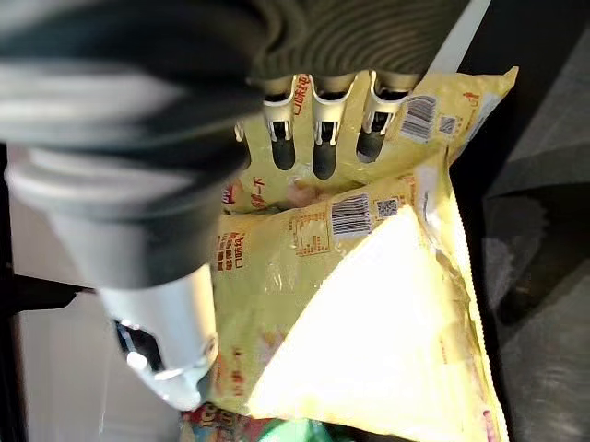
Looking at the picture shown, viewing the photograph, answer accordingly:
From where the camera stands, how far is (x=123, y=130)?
0.047 meters

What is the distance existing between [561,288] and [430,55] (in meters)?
0.155

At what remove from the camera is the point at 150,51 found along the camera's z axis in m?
0.043

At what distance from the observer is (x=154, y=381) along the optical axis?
8.2cm

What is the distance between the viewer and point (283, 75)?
2.93 inches

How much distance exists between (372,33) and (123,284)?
80mm

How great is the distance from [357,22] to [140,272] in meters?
0.072

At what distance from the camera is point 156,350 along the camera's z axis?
7.7cm

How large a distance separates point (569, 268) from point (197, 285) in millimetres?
191

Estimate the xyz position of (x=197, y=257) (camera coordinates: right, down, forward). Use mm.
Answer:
(-20, 5, 70)

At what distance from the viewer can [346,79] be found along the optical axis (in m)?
0.122

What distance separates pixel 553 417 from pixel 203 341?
7.77 inches

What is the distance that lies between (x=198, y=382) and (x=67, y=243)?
55 millimetres

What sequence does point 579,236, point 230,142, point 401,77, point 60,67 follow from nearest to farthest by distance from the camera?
point 60,67
point 230,142
point 401,77
point 579,236

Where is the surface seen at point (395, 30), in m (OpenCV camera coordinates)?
(0.027, -0.047, 0.068)

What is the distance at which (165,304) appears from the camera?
0.233 feet

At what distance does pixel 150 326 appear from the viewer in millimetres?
73

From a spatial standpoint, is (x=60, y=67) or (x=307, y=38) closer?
(x=60, y=67)

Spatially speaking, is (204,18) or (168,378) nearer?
(204,18)

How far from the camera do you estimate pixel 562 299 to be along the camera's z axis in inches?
6.11

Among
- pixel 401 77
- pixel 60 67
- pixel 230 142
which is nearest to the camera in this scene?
pixel 60 67

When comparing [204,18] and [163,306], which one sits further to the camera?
[163,306]

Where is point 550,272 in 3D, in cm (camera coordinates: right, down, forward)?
(15.1, 2.1, 16.2)
